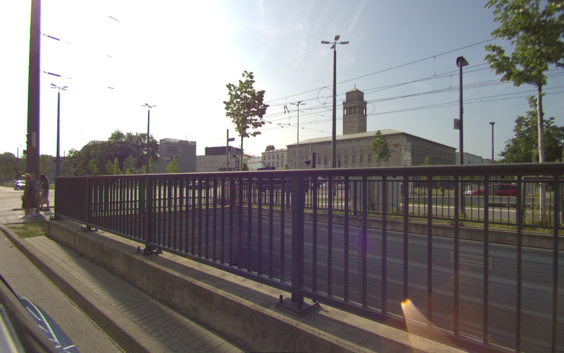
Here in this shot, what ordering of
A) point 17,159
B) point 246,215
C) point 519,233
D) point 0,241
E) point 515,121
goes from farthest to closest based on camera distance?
1. point 17,159
2. point 515,121
3. point 246,215
4. point 0,241
5. point 519,233

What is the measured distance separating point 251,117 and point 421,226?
8.25m

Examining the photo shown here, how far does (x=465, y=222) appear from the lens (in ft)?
25.0

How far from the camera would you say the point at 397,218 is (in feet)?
28.8

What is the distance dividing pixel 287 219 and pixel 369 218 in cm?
277

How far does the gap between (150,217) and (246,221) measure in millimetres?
3366

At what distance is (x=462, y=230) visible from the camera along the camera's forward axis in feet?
20.7

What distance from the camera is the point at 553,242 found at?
531 centimetres

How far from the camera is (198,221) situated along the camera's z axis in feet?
32.2

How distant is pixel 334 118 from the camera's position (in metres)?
28.0

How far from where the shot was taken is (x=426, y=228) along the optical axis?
22.2 feet

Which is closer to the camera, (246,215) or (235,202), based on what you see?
(246,215)

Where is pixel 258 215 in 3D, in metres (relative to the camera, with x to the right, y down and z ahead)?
(-0.71, 1.38, 10.49)

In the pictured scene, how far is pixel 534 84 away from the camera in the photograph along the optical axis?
251 inches

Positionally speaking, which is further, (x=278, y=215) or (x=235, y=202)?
(x=235, y=202)

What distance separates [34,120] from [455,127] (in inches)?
615

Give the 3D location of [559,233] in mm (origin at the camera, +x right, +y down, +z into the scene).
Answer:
(5176, 1027, 5376)

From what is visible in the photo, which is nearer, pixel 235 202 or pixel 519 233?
pixel 519 233

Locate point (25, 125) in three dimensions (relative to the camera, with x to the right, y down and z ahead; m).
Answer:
(-10.23, -1.97, 11.91)

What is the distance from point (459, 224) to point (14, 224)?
13.5 meters

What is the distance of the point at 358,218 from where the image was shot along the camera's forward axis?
25.6ft

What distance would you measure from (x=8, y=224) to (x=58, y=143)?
39.7 metres

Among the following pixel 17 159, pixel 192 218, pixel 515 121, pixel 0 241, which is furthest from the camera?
pixel 17 159
